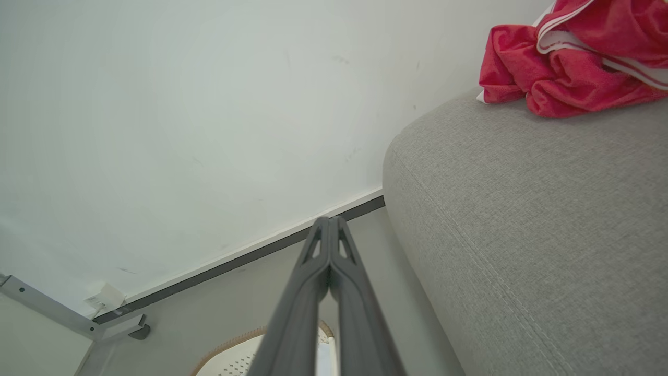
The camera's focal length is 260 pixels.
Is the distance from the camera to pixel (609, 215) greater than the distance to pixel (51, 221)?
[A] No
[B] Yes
A
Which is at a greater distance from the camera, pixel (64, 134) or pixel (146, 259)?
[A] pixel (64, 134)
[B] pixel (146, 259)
B
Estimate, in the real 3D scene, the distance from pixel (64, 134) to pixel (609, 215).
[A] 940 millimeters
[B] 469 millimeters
A
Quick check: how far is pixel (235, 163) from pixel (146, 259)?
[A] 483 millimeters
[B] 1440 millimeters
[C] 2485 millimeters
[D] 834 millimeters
A
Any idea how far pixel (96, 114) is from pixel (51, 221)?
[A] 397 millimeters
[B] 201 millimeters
A
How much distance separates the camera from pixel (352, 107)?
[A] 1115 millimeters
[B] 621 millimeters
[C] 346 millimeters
B
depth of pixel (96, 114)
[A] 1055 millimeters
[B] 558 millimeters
B
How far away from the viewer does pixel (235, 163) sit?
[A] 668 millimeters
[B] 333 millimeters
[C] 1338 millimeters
A
